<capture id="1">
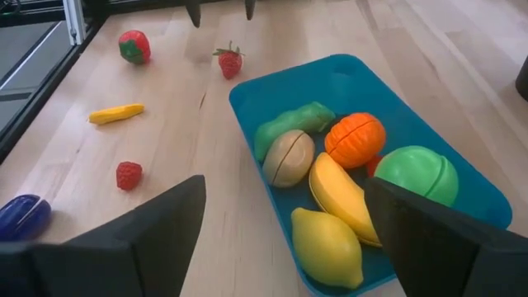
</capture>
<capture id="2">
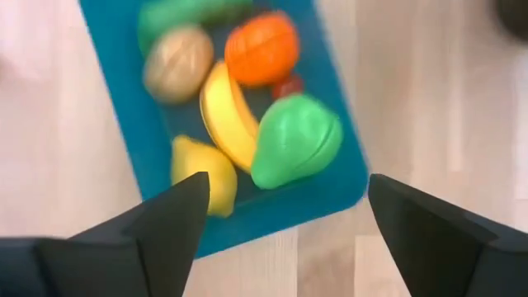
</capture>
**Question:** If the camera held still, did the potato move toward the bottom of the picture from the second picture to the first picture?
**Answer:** yes

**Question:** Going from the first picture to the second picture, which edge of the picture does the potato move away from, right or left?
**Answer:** right

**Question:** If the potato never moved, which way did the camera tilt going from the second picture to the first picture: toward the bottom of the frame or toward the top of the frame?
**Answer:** toward the top of the frame

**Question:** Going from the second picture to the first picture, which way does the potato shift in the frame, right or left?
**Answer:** right

